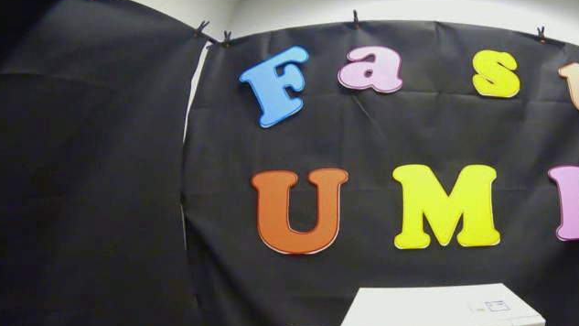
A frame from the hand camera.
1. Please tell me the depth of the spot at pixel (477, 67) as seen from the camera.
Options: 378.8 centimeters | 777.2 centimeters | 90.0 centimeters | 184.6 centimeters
90.0 centimeters
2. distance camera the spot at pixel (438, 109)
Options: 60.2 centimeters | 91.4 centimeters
91.4 centimeters
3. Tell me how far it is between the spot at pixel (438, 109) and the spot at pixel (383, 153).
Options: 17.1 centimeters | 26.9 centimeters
26.9 centimeters
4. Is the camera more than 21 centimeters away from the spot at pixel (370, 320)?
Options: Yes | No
Yes
